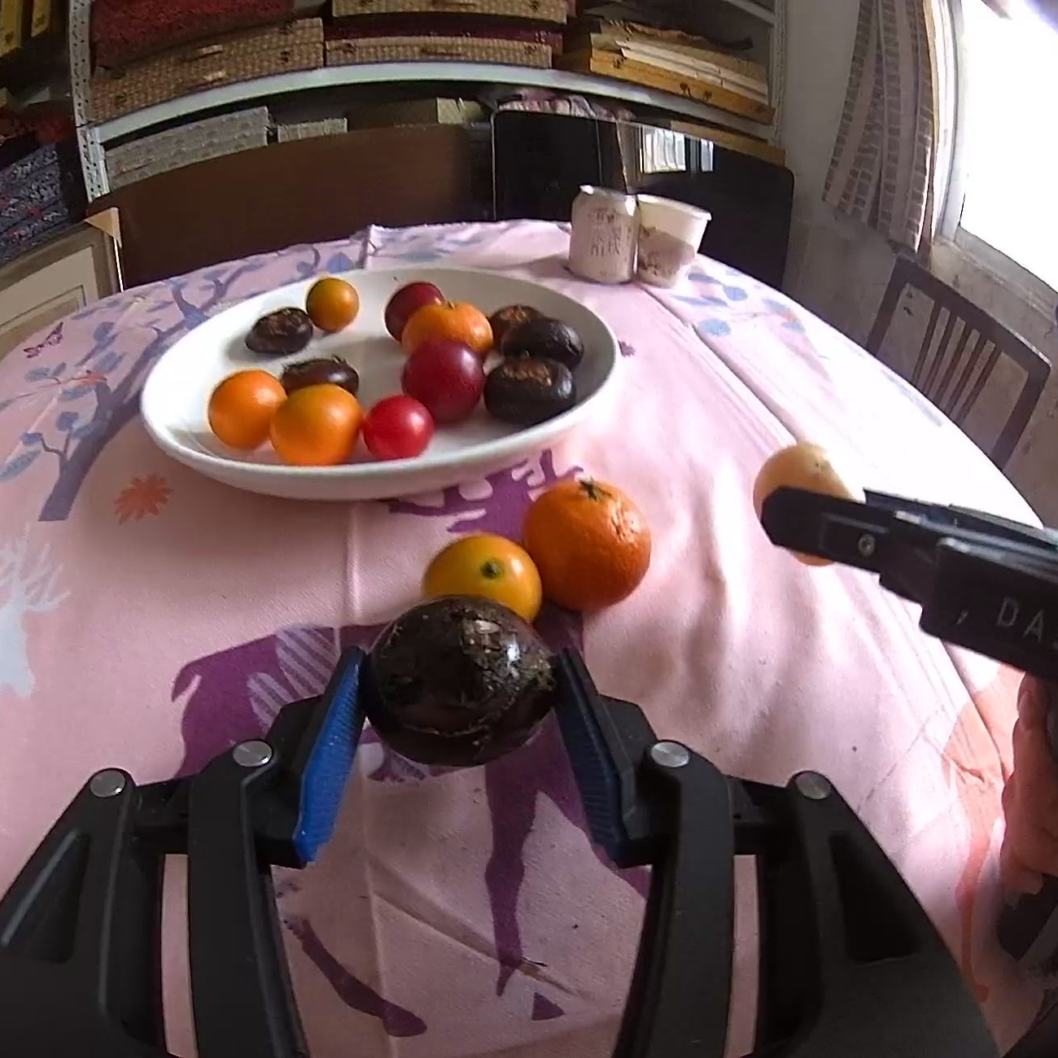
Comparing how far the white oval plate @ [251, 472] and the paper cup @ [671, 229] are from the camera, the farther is the paper cup.
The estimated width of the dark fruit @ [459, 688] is 4.3 centimetres.
